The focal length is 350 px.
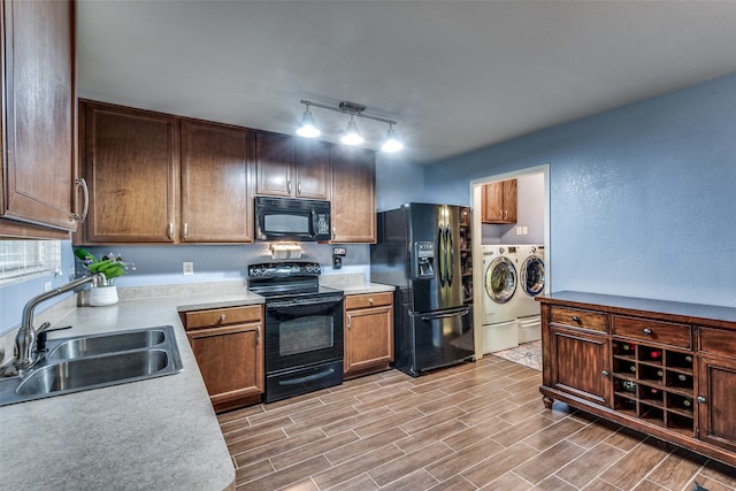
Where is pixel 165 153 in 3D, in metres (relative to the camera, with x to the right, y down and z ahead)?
(-1.58, -0.72, 2.74)

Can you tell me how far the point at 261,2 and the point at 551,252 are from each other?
2893mm

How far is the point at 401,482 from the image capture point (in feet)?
6.30

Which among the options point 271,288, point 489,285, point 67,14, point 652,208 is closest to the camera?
point 67,14

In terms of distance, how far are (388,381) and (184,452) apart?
277 cm

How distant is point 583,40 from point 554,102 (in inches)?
32.6

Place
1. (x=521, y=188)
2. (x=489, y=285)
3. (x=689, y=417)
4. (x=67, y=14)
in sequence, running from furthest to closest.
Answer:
(x=521, y=188) → (x=489, y=285) → (x=689, y=417) → (x=67, y=14)

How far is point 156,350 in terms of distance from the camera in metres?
1.50

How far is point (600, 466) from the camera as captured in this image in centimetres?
204

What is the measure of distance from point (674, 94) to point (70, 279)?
4.44m

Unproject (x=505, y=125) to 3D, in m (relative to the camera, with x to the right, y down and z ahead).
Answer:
(1.20, -1.04, 3.07)

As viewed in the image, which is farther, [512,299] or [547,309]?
[512,299]

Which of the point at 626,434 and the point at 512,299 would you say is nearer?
the point at 626,434

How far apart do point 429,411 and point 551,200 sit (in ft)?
6.87

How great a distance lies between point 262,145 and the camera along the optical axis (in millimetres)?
3146

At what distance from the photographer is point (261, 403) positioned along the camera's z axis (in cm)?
289

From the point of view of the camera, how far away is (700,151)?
7.55ft

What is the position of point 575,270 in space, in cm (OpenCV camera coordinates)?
(176, 22, 299)

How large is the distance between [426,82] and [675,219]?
1947 mm

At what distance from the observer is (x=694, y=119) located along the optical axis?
7.64 feet

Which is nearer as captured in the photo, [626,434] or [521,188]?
[626,434]

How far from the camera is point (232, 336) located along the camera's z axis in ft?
8.92

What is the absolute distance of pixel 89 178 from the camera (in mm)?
2484
